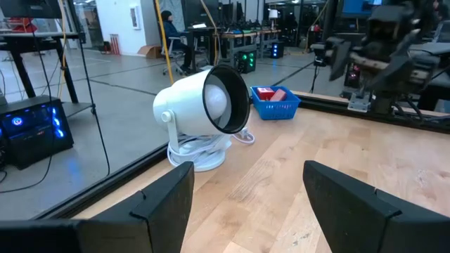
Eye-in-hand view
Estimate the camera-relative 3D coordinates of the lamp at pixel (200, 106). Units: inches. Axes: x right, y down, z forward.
(-1.5, -1.2, 12.7)
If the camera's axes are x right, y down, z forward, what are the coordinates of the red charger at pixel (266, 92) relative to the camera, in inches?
(4.7, -4.3, 27.0)
